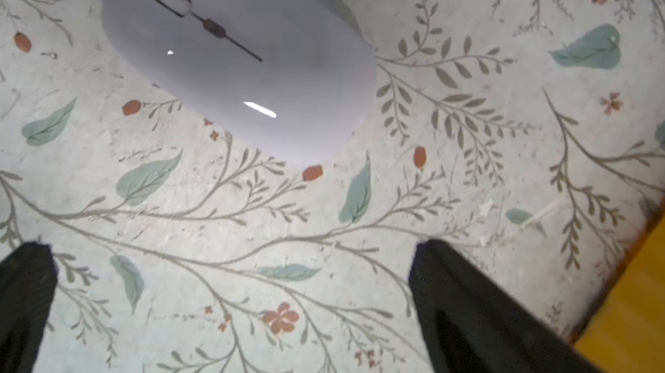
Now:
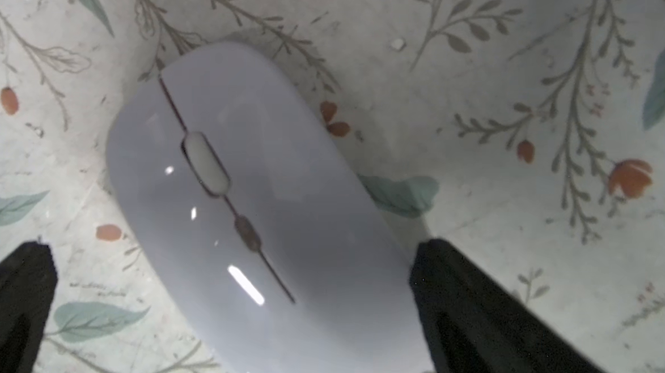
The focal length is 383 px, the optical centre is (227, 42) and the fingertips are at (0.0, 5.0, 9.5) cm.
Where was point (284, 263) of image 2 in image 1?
[245, 36]
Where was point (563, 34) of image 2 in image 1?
out of view
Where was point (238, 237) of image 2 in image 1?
[208, 33]
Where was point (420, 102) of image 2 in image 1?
out of view
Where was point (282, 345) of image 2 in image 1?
[268, 88]
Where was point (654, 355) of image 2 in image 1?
[520, 18]
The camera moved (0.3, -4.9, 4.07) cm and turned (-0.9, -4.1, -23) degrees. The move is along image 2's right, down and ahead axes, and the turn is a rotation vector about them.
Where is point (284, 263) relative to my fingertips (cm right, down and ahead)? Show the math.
In image 1: (245, 36)
Lens distortion: small
Corrected for the turn = (245, 36) rotated by (0.9, 4.1, 23) degrees = (274, 43)
Parallax in y = 43 - 263 = -220 px
Pixels from centre = 43 - 42 = 1 px
Depth = (focal length * move down - pixels from centre * move ahead) / parallax = (383 * (-4.9) - 1 * 4.07) / (-220) = (-1876.7 - 4.07) / (-220) = -1880.77 / (-220) = 8.5 cm
Right of the camera ~ 1.3 cm
Down from the camera ~ 4.6 cm
From the fingertips = (right, down, depth) - fingertips = (1.3, 4.6, 8.5) - (0.0, 5.0, 9.5) = (1.3, -0.4, -1.0) cm
If I closed now, would that point be between the fingertips? yes
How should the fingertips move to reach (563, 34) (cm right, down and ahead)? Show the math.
In image 1: out of view, so can't triangulate
Depth ~ 10.5 cm
Right of the camera = (x - centre x) * depth / focal length = (563 - 227) * 10.5 / 383 = 9.2 cm
Down from the camera = (y - centre y) * depth / focal length = (34 - 42) * 10.5 / 383 = -0.2 cm
From the fingertips = (right, down, depth) - fingertips = (9.2, -0.2, 10.5) - (0.0, 5.0, 9.5) = (9.2, -5.2, 1.0) cm
If I closed now, would that point be between the fingertips? no
